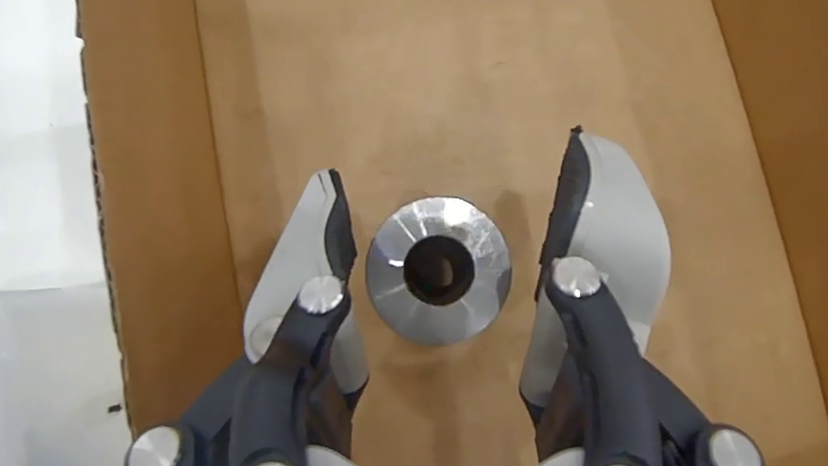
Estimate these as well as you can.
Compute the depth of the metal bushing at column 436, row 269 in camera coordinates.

It's 12.3cm away.

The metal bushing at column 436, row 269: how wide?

Probably around 3.6cm.

